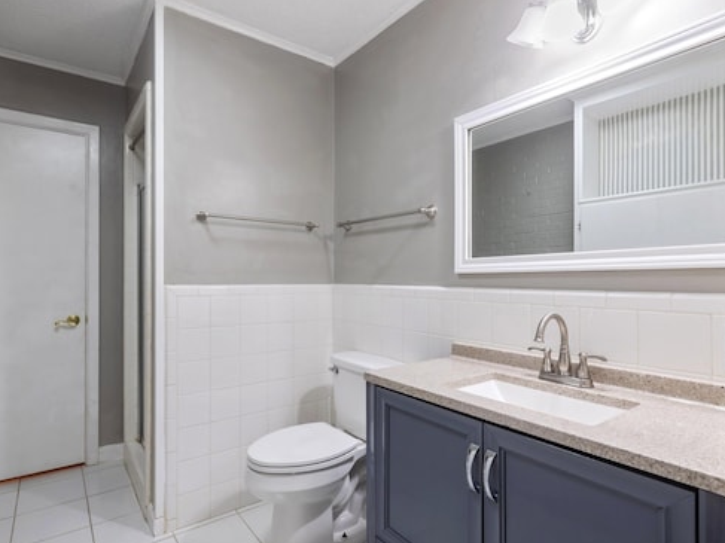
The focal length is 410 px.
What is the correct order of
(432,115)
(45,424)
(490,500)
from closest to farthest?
(490,500) → (432,115) → (45,424)

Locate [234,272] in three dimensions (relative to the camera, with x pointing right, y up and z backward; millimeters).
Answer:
(-649, -8, -2036)

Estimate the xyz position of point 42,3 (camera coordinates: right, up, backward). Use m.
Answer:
(-1.48, 1.24, -1.81)

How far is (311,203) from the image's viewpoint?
7.71ft

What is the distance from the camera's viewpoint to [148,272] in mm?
1950

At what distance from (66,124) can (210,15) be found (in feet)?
3.75

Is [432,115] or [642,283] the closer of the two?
[642,283]

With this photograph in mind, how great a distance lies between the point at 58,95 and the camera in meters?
2.32

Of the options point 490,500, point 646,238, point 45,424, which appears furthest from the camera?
point 45,424

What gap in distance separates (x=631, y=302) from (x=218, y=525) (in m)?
1.92

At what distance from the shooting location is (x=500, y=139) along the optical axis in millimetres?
1650

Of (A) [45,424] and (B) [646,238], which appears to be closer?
(B) [646,238]

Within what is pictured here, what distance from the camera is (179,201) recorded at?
1865mm

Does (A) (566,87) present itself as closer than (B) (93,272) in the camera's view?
Yes

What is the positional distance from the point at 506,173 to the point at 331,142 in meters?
1.15

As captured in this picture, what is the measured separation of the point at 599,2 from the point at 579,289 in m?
0.89

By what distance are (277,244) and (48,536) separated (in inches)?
66.5

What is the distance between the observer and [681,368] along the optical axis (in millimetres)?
1202

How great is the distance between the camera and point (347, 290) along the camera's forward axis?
7.56 ft

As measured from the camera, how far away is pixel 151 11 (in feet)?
6.14

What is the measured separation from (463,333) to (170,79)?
1.73 meters

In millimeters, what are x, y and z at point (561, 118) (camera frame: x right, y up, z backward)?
(677, 526, -1490)

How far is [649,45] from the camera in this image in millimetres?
1259
